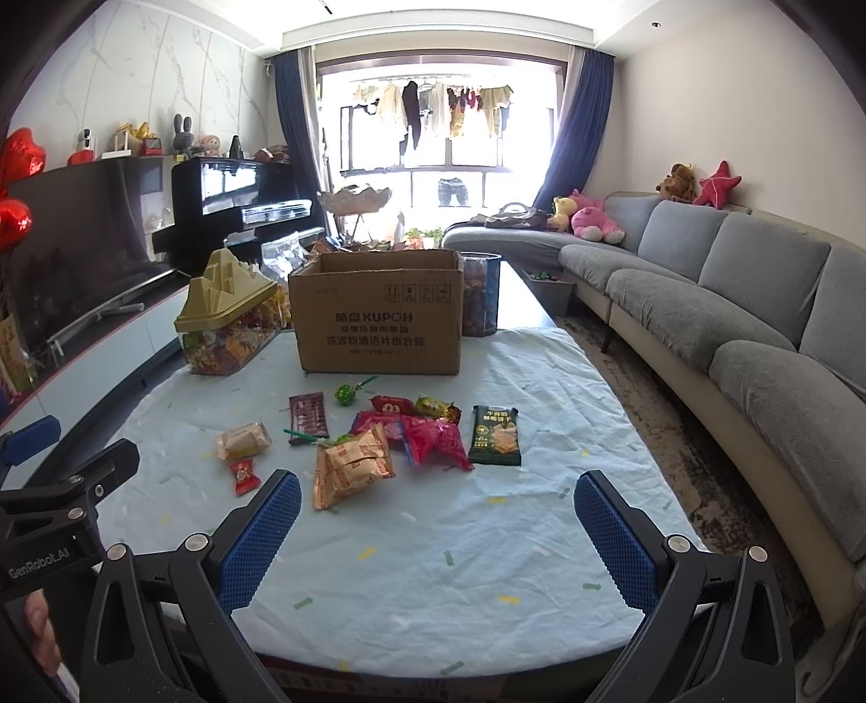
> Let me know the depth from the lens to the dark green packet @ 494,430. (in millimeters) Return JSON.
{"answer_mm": 344}
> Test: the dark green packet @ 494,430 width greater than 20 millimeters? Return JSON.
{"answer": true}
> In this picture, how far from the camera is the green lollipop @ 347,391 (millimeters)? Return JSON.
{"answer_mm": 393}
